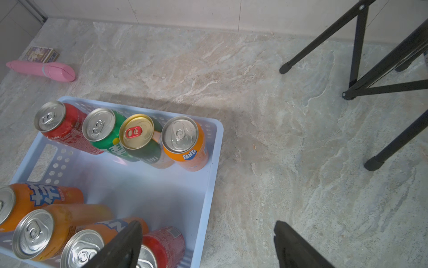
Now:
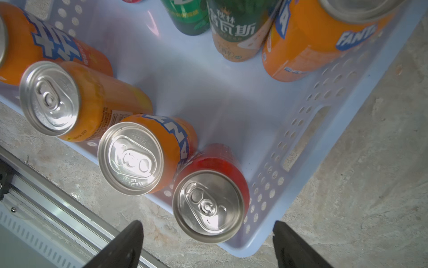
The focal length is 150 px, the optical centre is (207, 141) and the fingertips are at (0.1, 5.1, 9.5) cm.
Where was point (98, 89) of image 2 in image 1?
[67, 216]
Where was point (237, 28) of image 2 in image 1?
[147, 160]
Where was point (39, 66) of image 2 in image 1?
[31, 214]
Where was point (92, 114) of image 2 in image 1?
[61, 233]
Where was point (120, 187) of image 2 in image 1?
out of view
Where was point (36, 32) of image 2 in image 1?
[33, 193]
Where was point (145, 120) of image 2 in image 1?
[95, 226]
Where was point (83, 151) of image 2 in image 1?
[48, 266]
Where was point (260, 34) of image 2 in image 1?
[164, 156]
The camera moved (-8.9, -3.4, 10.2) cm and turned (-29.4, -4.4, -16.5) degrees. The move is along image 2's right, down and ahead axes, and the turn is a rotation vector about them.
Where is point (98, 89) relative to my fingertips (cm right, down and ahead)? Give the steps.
Match in image 1: (67, 216)
Lens distortion: small
Without the rotation = (67, 216) rotated by (29.4, 4.4, 16.5) degrees = (89, 97)
Parallax in x = 89 − 98 = -9 px, too small to triangulate
Depth ≈ 13.1 cm
Right of the camera ≈ -9.5 cm
Down from the camera ≈ -4.3 cm
Offset = (right, down, depth) − fingertips = (-9.5, -4.3, 13.1) − (0.1, 5.1, 9.5) = (-9.6, -9.4, 3.6) cm
Is that point where the fingertips would close? no
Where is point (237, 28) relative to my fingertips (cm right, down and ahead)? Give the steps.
Match in image 1: (147, 160)
Lens distortion: small
Without the rotation = (147, 160) rotated by (29.4, 4.4, 16.5) degrees = (163, 63)
Parallax in x = 163 − 237 = -74 px
Pixels from centre = 163 − 207 = -44 px
Depth = (focal length × move right − pixels from centre × move ahead) / parallax = (150 × (-8.9) − (-44) × 10.2) / (-74) = (-1335 − (-448.8)) / (-74) = -886.2 / (-74) = 12.0 cm
Right of the camera ≈ 2.4 cm
Down from the camera ≈ -8.4 cm
Offset = (right, down, depth) − fingertips = (2.4, -8.4, 12.0) − (0.1, 5.1, 9.5) = (2.3, -13.5, 2.5) cm
Is that point where the fingertips would close? no
